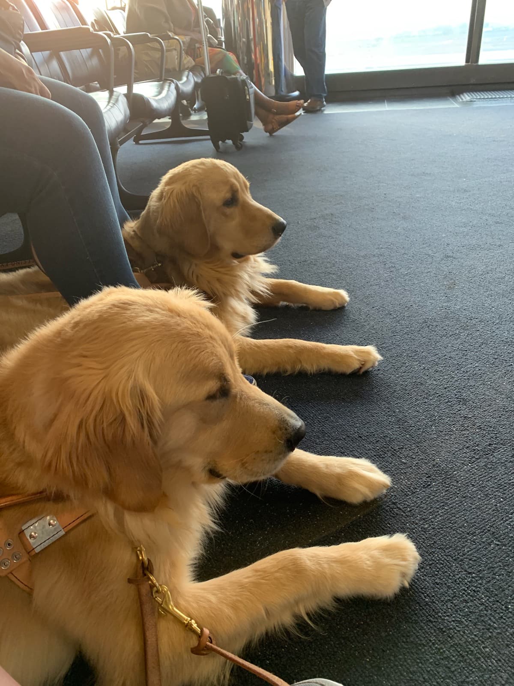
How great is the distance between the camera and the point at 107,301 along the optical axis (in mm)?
1073

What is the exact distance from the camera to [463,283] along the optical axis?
8.41ft

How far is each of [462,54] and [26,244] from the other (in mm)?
7363

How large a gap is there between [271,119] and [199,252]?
14.0 ft

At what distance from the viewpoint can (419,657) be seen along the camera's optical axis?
113cm

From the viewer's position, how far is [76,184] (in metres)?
1.71

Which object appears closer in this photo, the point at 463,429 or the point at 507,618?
the point at 507,618

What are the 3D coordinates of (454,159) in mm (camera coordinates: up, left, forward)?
(1664, -1792, 4391)

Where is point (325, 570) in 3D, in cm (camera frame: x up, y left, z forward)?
(-58, -17, 123)

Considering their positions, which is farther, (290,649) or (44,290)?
(44,290)

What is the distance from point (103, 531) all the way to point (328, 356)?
3.97 ft

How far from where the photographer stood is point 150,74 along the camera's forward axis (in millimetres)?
5844

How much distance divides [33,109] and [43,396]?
1185 mm

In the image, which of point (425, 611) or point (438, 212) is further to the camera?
point (438, 212)

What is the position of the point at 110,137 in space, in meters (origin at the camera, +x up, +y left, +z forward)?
(1.41, 1.01, 3.32)

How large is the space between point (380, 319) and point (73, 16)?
495 cm

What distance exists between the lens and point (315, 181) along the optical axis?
429 centimetres

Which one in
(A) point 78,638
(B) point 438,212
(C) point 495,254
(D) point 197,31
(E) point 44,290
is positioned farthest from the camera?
(D) point 197,31

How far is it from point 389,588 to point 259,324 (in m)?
1.50

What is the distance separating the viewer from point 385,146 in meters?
5.02

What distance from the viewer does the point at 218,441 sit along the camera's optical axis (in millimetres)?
1144

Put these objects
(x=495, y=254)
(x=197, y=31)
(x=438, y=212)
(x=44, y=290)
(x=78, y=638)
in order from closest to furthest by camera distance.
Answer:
1. (x=78, y=638)
2. (x=44, y=290)
3. (x=495, y=254)
4. (x=438, y=212)
5. (x=197, y=31)

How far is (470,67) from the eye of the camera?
714cm
